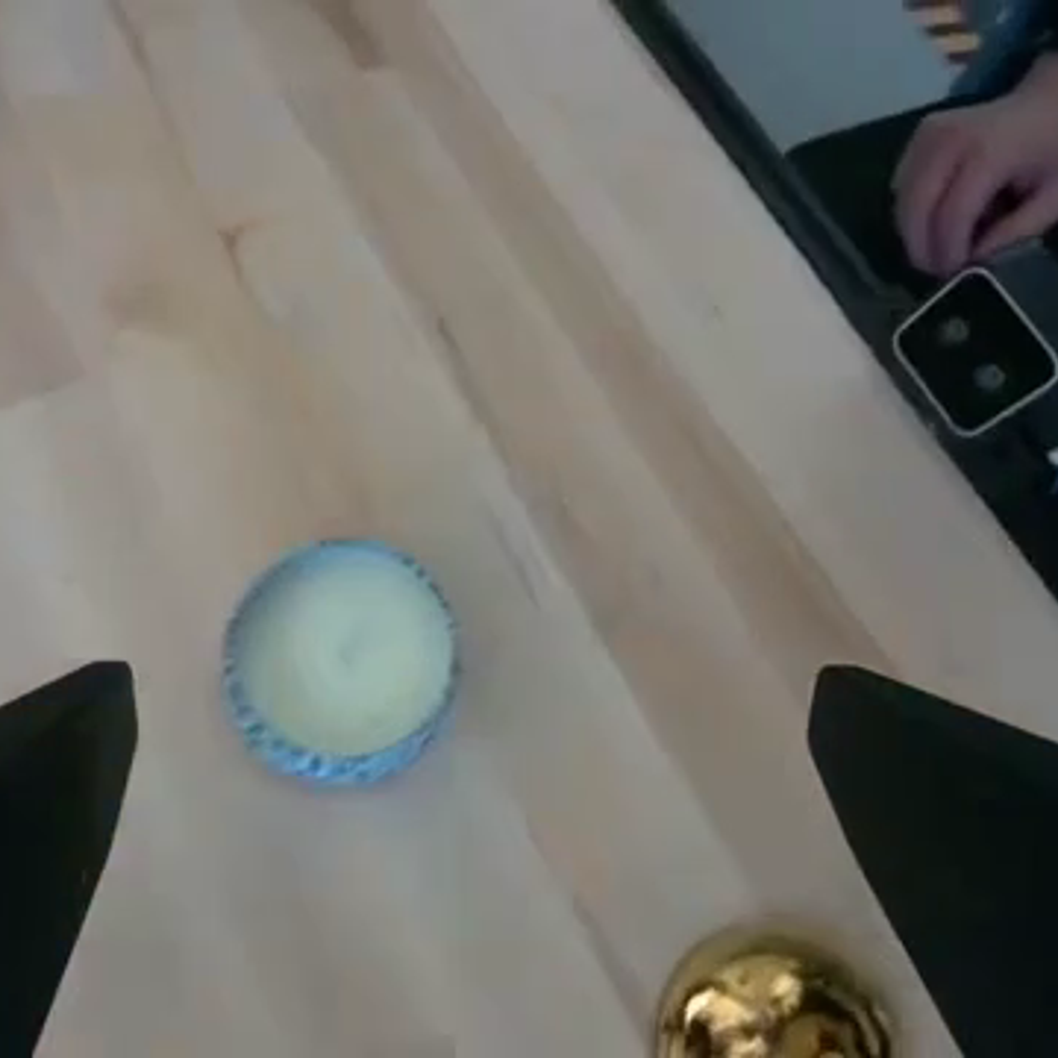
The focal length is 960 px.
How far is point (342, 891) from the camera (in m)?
0.254
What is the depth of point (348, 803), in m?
0.262
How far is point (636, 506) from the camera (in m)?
0.301
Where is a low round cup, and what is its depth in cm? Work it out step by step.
Position in the image: (339, 659)
Edge pixels: (340, 542), (340, 783)
Apparent span = 783 - 542 = 241 px
Actual span ≈ 6.3 cm
Distance from the camera = focal length · actual span / apparent span = 960 · 6.3 / 241 = 25.1 cm
